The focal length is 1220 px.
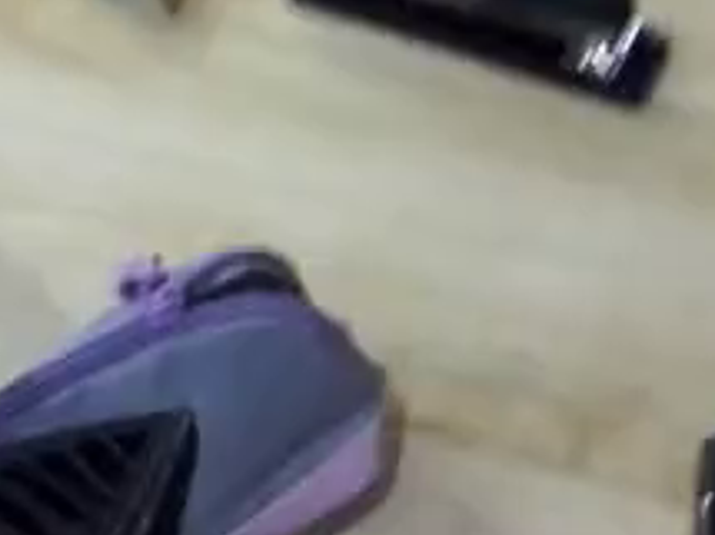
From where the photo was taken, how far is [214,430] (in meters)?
0.400

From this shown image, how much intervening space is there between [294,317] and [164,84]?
0.221 m

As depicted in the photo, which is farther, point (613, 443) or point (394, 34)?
point (394, 34)

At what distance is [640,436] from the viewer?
451 millimetres

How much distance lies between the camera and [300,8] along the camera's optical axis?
597 mm

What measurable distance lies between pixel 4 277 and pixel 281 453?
0.193m

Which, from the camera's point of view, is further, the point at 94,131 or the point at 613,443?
the point at 94,131

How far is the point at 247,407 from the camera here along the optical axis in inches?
15.84

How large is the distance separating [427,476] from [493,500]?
0.027 meters

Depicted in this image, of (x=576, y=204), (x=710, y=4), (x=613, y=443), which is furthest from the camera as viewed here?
(x=710, y=4)

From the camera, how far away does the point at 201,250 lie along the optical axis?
534 millimetres

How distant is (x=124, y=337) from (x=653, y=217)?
0.741ft

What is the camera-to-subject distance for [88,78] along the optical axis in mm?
599

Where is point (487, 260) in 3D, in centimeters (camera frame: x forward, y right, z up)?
(50.4, 5.4, 0.3)

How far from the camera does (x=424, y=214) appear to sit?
52.2cm

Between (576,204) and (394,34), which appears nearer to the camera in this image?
(576,204)

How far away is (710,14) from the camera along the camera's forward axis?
0.550 m

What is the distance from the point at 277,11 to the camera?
60.0 cm

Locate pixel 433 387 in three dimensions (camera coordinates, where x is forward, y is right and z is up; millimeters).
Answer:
(479, 31, -48)

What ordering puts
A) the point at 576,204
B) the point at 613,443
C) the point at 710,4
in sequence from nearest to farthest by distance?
the point at 613,443 → the point at 576,204 → the point at 710,4

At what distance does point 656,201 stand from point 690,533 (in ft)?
0.476

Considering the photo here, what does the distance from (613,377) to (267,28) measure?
0.812ft

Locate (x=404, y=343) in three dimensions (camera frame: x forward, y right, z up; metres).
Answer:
(0.491, 0.019, -0.031)
